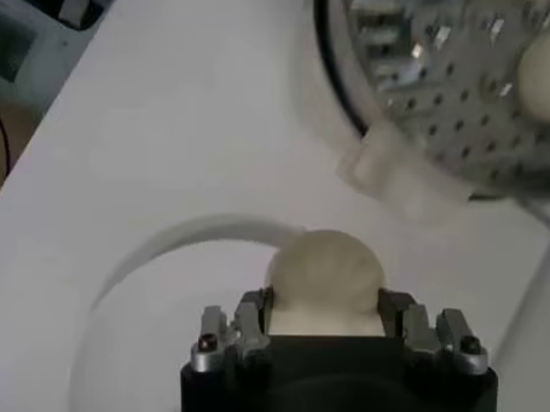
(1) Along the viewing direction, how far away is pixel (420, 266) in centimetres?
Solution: That's 45.3 cm.
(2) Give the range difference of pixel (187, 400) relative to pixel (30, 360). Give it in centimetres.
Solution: Depth difference is -27.3 cm.
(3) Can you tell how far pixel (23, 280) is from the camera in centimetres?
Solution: Around 40.8 cm.
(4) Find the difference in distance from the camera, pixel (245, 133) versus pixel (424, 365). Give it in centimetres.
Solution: About 28.1 cm further away.
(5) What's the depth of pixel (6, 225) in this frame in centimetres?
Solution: About 40.5 cm.
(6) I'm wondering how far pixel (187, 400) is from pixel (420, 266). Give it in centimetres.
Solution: My estimate is 37.2 cm.
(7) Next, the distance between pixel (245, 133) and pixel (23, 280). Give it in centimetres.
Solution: Roughly 26.1 cm.
